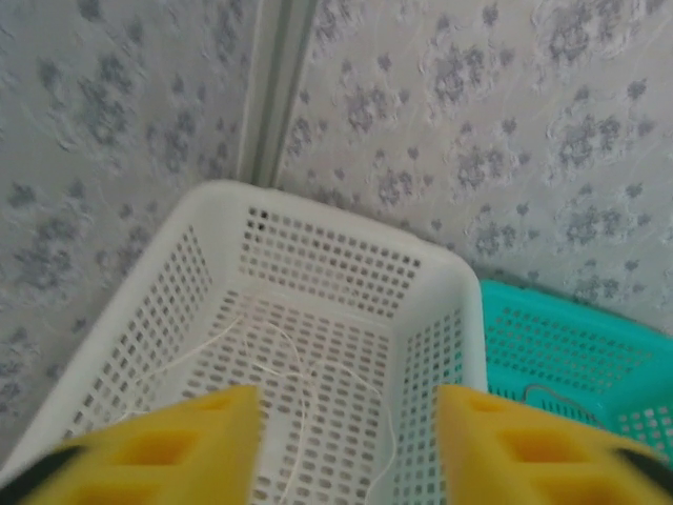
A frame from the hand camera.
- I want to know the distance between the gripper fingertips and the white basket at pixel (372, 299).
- 32.4 centimetres
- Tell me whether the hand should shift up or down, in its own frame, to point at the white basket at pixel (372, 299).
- Down
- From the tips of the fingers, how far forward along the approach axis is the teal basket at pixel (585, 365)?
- 26.6 centimetres
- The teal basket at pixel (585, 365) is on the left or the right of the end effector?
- Right
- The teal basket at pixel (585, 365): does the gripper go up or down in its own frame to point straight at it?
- Down
